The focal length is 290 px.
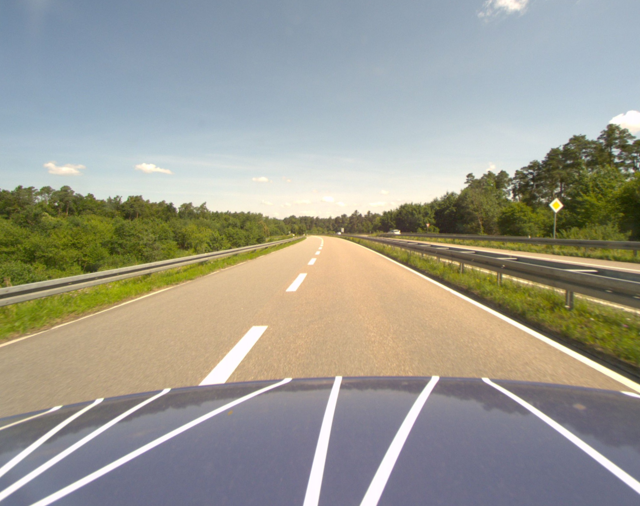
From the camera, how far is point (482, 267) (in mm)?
6351

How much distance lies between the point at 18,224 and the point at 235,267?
1851 inches

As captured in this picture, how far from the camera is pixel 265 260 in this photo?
17.8m

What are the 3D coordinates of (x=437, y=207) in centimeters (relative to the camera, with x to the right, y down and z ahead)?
(2979, -1141, 6937)

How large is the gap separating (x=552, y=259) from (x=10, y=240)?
5400 cm

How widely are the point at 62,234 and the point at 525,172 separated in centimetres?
10150

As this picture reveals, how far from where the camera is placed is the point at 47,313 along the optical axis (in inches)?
243

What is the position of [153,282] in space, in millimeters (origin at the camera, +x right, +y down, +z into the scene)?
(-5084, 884, 9340)

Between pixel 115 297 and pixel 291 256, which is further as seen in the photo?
pixel 291 256

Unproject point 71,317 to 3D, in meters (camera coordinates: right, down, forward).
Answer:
(-4.97, 1.26, 6.26)

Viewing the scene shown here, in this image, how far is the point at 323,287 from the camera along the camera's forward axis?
336 inches

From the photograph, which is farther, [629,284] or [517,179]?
[517,179]

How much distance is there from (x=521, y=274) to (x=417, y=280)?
4153 mm

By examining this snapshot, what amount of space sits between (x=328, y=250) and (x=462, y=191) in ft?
191

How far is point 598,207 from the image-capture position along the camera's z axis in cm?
2731

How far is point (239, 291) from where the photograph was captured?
8.70 m

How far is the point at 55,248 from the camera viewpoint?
37986 millimetres

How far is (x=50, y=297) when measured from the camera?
615 cm

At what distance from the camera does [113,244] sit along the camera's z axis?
54123mm

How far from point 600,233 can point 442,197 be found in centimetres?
6367

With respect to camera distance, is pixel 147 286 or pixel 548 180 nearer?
pixel 147 286

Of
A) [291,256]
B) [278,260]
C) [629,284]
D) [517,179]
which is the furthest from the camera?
[517,179]

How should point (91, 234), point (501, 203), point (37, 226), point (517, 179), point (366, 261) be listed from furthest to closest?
point (517, 179)
point (501, 203)
point (91, 234)
point (37, 226)
point (366, 261)
